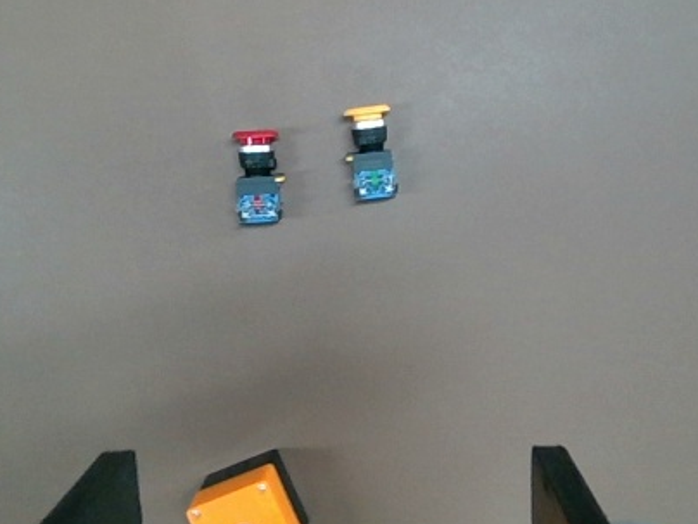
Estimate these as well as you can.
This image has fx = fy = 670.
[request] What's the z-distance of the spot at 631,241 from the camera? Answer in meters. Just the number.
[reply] 0.569
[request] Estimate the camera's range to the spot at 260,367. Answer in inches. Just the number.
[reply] 23.7
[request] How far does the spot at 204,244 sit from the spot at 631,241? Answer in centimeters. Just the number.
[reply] 37.1
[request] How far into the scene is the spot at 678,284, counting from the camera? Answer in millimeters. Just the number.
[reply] 573
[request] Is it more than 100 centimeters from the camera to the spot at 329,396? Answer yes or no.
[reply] No.
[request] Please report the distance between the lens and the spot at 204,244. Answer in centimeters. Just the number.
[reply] 58.8
